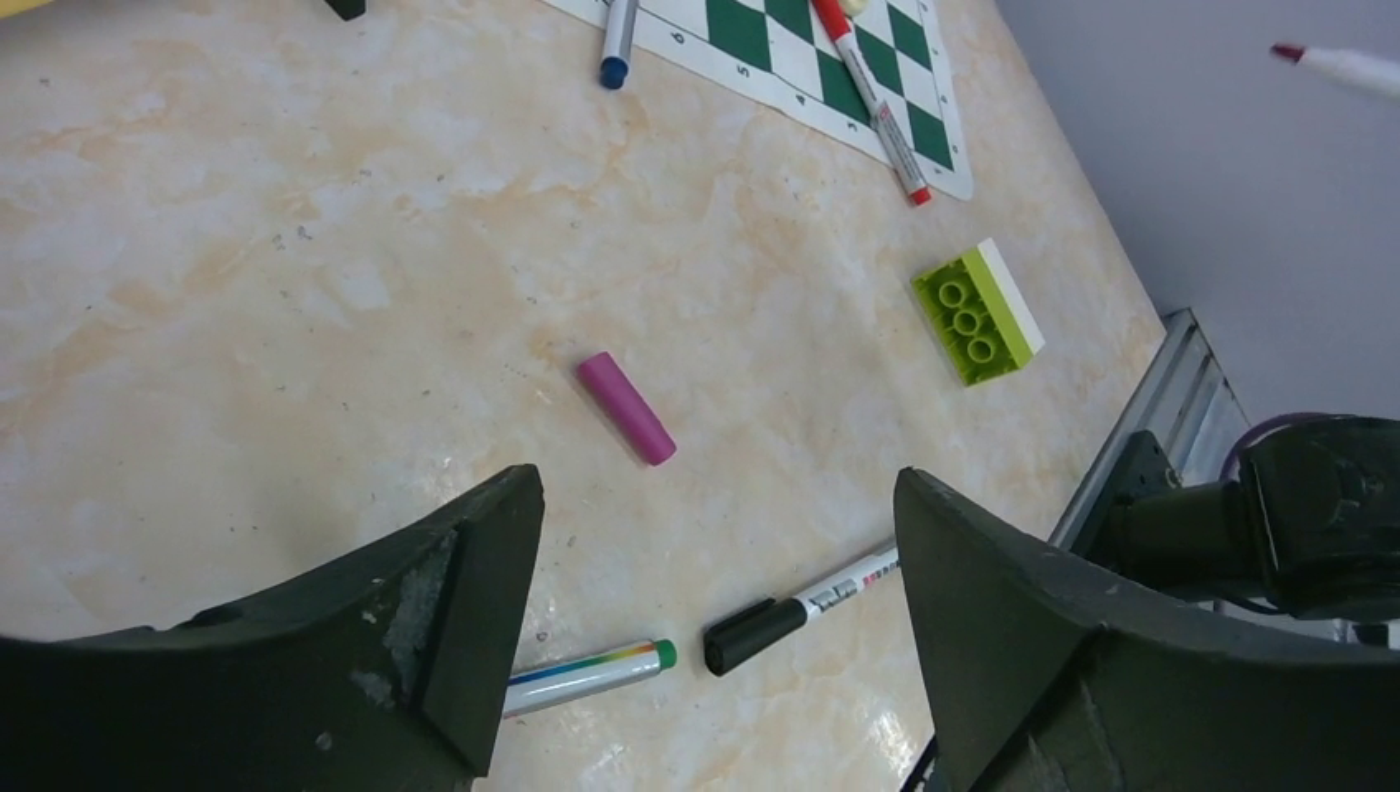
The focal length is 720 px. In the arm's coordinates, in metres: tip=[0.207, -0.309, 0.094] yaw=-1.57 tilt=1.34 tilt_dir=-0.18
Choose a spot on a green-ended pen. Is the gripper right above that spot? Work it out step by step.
Green-ended pen: at (588, 672)
Spot straight below the gripper: (546, 551)
Offset right in the picture ≈ 0.012 m
Offset up in the picture ≈ -0.034 m
Picture right, in the arm's axes = (cos(yaw), sin(yaw)) = (cos(-1.57), sin(-1.57)) = (0.001, -1.000)
Picture up, in the arm's axes = (-sin(yaw), cos(yaw)) = (1.000, 0.001)
Move = offset right × picture right + offset up × picture up = 0.012 × (0.001, -1.000) + (-0.034) × (1.000, 0.001) = (-0.034, -0.012) m
New position = tip + move = (0.207, -0.309) + (-0.034, -0.012) = (0.173, -0.321) m
Length of the move = √((-0.034)² + (-0.012)²) = 0.036 m
Lined up (within 0.02 m)? 0.036 ≥ 0.02, so no
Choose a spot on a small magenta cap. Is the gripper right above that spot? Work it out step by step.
Small magenta cap: at (626, 406)
Spot straight below the gripper: (546, 551)
Offset right in the picture ≈ 0.018 m
Offset up in the picture ≈ 0.047 m
Picture right, in the arm's axes = (cos(yaw), sin(yaw)) = (cos(-1.57), sin(-1.57)) = (0.001, -1.000)
Picture up, in the arm's axes = (-sin(yaw), cos(yaw)) = (1.000, 0.001)
Move = offset right × picture right + offset up × picture up = 0.018 × (0.001, -1.000) + 0.047 × (1.000, 0.001) = (0.047, -0.018) m
New position = tip + move = (0.207, -0.309) + (0.047, -0.018) = (0.254, -0.327) m
Length of the move = √(0.047² + (-0.018)²) = 0.050 m
Lined up (within 0.02 m)? 0.050 ≥ 0.02, so no
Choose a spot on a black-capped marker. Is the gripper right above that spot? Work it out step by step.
Black-capped marker: at (793, 614)
Spot straight below the gripper: (546, 551)
Offset right in the picture ≈ 0.088 m
Offset up in the picture ≈ -0.013 m
Picture right, in the arm's axes = (cos(yaw), sin(yaw)) = (cos(-1.57), sin(-1.57)) = (0.001, -1.000)
Picture up, in the arm's axes = (-sin(yaw), cos(yaw)) = (1.000, 0.001)
Move = offset right × picture right + offset up × picture up = 0.088 × (0.001, -1.000) + (-0.013) × (1.000, 0.001) = (-0.013, -0.088) m
New position = tip + move = (0.207, -0.309) + (-0.013, -0.088) = (0.194, -0.397) m
Length of the move = √((-0.013)² + (-0.088)²) = 0.089 m
Lined up (within 0.02 m)? 0.089 ≥ 0.02, so no
